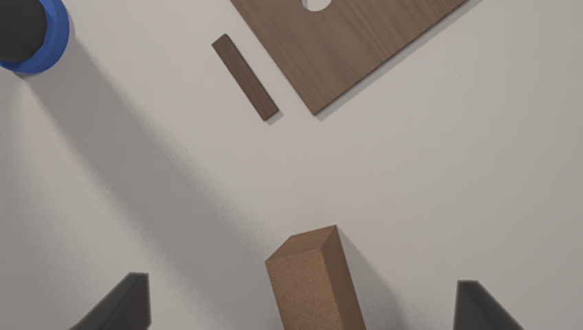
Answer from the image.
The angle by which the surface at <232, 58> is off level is 0°.
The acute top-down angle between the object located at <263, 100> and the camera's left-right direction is 55°.
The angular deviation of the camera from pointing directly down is 13°.
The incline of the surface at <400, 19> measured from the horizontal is 0°.
